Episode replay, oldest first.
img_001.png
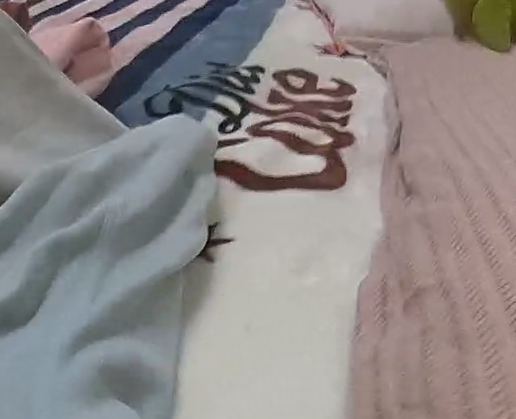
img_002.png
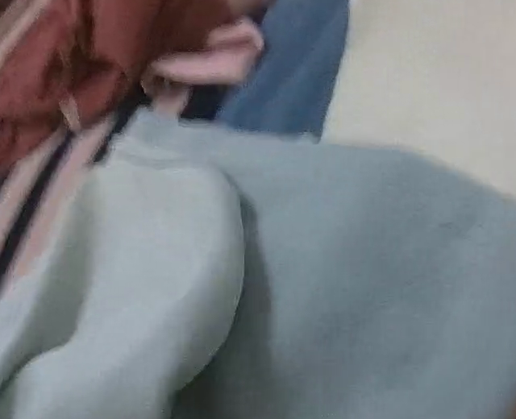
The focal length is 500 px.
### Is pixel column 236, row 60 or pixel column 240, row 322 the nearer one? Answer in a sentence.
Measured from the camera, the closer of pixel column 236, row 60 and pixel column 240, row 322 is pixel column 240, row 322.

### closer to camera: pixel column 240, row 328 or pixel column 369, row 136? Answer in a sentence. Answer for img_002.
Out of pixel column 240, row 328 and pixel column 369, row 136, closest to the camera is pixel column 240, row 328.

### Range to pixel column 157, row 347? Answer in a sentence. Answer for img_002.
The distance from the camera to pixel column 157, row 347 is 11.5 cm.

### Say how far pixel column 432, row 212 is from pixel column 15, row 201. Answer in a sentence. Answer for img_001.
From pixel column 432, row 212 to pixel column 15, row 201 it is 19.2 cm.

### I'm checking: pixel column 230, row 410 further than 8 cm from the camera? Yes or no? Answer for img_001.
Yes.

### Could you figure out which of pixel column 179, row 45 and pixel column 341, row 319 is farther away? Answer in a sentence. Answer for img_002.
Of pixel column 179, row 45 and pixel column 341, row 319, the more remote from the camera is pixel column 179, row 45.

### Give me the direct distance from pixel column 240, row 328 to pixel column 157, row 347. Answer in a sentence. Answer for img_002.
The estimated distance from pixel column 157, row 347 to pixel column 240, row 328 is 2.6 cm.

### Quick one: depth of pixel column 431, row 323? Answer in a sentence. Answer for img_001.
Pixel column 431, row 323 has a depth from the camera of 17.3 cm.

